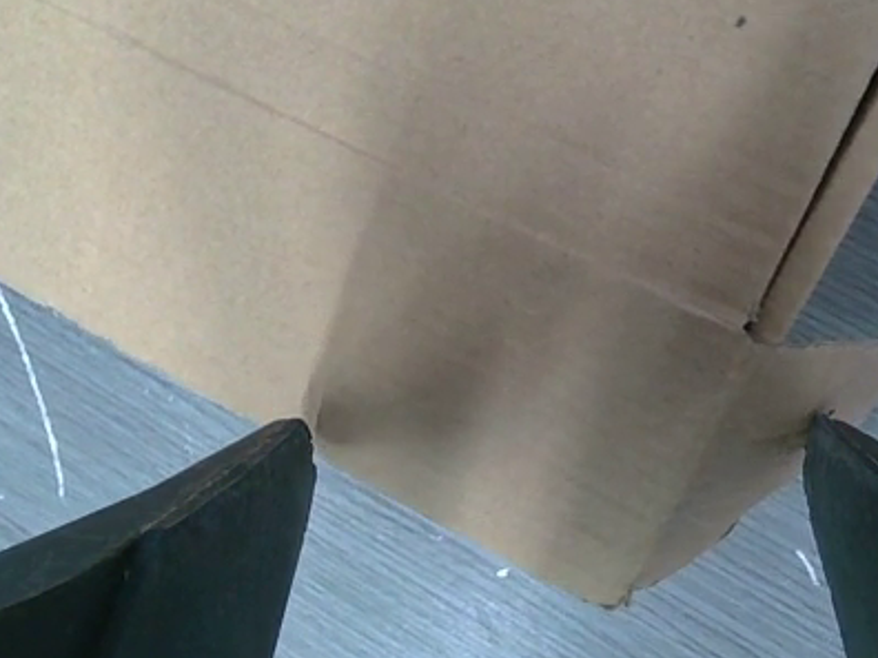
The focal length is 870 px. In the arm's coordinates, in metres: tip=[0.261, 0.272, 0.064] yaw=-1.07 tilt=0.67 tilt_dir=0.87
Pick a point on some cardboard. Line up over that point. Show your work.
Cardboard: at (429, 118)
Where the gripper would land: (549, 433)
Gap right in the image ≈ -0.013 m
Gap up in the image ≈ 0.053 m
Image right, in the arm's axes = (cos(yaw), sin(yaw)) = (cos(-1.07), sin(-1.07)) = (0.480, -0.877)
Image up, in the arm's axes = (-sin(yaw), cos(yaw)) = (0.877, 0.480)
Move = gap right × image right + gap up × image up = -0.013 × (0.480, -0.877) + 0.053 × (0.877, 0.480) = (0.040, 0.037) m
Target = tip + move = (0.261, 0.272) + (0.040, 0.037) = (0.301, 0.309) m
Length of the move = √(0.040² + 0.037²) = 0.054 m
Lined up before moving (within 0.02 m)? 0.054 ≥ 0.02, so no
